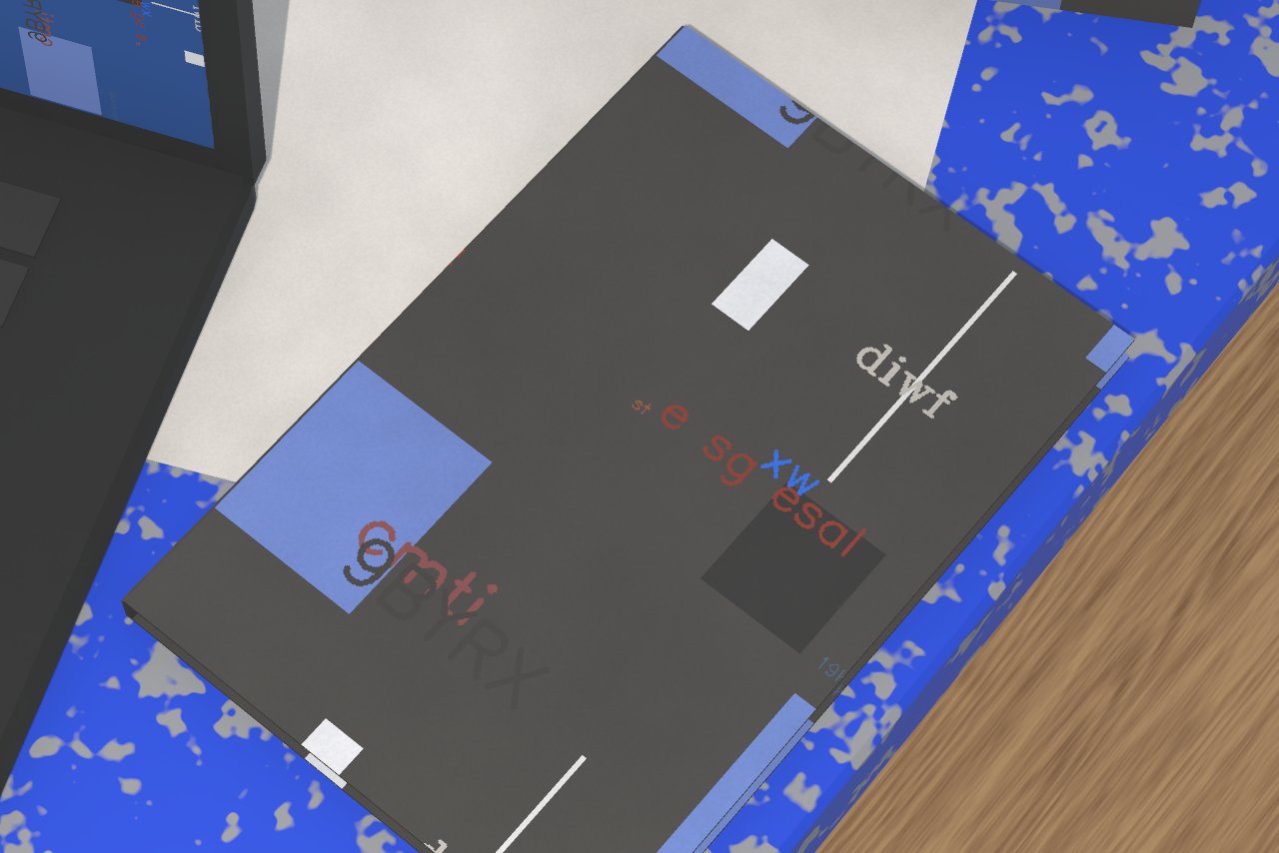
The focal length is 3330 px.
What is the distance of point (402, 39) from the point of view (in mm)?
801

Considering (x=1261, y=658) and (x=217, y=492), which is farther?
(x=1261, y=658)

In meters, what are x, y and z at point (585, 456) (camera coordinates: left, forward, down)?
(0.012, 0.742, 0.007)

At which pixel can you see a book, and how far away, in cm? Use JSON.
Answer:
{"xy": [632, 479], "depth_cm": 73.9}

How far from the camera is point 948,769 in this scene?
57.76 inches

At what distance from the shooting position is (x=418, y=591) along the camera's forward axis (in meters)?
0.727

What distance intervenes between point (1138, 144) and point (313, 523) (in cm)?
21.7

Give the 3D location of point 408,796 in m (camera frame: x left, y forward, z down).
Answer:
(0.049, 0.706, 0.079)

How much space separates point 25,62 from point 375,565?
143mm

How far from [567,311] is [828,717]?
4.39 inches

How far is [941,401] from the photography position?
74.9cm

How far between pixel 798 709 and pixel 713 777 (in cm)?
2.4

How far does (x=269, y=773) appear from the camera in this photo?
71.9cm

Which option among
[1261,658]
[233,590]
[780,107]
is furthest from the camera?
[1261,658]

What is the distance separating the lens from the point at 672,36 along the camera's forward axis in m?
0.792

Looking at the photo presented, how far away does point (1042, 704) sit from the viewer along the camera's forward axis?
148.1 centimetres

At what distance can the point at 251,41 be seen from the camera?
736 mm

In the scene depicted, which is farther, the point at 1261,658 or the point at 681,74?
the point at 1261,658
